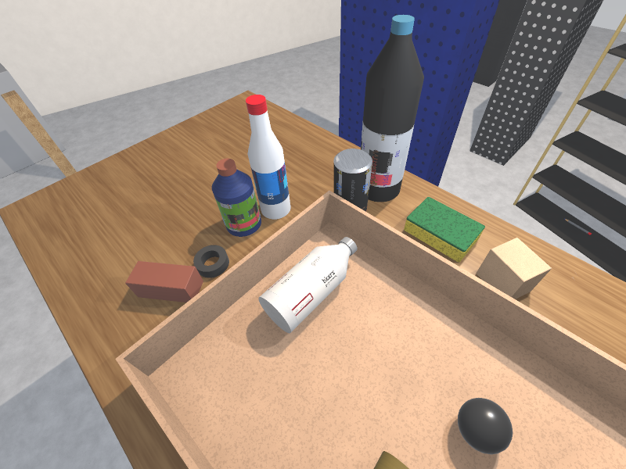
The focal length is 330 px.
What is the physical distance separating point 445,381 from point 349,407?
134 millimetres

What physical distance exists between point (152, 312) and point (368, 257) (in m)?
0.37

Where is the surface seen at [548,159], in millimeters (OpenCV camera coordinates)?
(1485, -470, 2081)

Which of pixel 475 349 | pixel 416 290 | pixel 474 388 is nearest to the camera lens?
pixel 474 388

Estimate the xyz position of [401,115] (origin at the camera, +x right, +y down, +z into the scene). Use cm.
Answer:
(14.0, -18.8, 52.0)

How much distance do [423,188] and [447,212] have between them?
0.356ft

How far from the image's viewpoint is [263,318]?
1.679 ft

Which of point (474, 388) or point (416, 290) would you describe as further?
point (416, 290)

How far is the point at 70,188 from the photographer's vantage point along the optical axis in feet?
2.41

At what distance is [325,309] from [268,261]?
0.398ft

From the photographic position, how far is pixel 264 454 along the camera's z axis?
398 millimetres

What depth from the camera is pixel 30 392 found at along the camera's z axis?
1318mm

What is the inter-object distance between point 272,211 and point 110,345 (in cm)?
33.8

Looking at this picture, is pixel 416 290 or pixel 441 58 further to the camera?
pixel 441 58

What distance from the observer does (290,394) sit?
0.44 metres

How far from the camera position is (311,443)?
1.323 ft

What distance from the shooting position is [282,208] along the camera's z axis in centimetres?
63.4

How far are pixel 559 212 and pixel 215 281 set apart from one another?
198.9 cm

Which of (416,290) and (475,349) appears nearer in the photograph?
(475,349)

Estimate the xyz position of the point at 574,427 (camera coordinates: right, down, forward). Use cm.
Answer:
(31.8, 23.5, 40.2)

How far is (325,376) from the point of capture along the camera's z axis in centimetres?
45.3

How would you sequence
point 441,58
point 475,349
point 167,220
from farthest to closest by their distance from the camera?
point 441,58
point 167,220
point 475,349

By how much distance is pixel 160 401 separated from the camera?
409 mm
